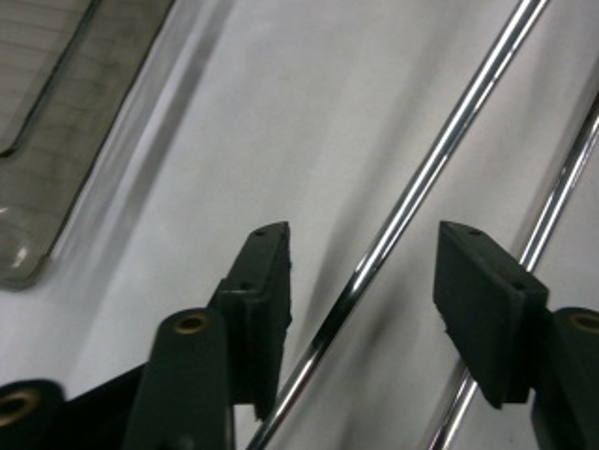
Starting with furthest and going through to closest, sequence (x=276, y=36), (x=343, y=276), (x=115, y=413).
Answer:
1. (x=276, y=36)
2. (x=343, y=276)
3. (x=115, y=413)

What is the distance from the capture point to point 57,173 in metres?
0.139

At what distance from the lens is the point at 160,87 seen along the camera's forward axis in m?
0.161

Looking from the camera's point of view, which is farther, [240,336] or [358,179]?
[358,179]

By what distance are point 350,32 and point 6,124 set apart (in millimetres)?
138

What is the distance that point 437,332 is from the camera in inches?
4.55

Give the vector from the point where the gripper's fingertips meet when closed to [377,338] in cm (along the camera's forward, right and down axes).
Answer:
(0.7, 0.4, 2.7)

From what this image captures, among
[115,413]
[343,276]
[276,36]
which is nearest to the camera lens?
[115,413]

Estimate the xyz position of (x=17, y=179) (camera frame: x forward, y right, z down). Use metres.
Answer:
(0.127, -0.084, -0.014)

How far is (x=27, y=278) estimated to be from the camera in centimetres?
14.0

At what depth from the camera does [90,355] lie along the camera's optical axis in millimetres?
134

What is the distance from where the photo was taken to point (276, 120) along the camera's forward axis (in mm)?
147

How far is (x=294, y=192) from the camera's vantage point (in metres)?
0.137

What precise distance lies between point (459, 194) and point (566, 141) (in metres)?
0.039

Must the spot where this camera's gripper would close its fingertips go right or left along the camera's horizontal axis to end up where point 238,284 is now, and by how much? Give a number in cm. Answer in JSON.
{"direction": "left", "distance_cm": 3.0}

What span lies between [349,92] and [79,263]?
0.366ft

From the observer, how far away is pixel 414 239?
0.125 metres

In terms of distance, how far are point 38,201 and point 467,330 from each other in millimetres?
133

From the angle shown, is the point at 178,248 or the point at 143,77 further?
the point at 143,77

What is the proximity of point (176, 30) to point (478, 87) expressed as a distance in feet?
0.394

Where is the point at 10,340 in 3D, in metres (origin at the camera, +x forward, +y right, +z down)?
(0.142, -0.096, 0.038)

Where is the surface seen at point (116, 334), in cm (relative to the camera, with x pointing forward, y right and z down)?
(13.5, -5.8, 3.5)

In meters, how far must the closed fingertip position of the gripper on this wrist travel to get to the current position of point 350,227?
0.019

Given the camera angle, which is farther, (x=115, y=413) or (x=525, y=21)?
(x=525, y=21)

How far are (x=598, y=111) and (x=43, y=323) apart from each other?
0.643ft

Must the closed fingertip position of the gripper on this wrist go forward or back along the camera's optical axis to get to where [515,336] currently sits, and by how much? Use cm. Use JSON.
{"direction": "back", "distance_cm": 4.6}

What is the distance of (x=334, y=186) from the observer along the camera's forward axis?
5.32 inches
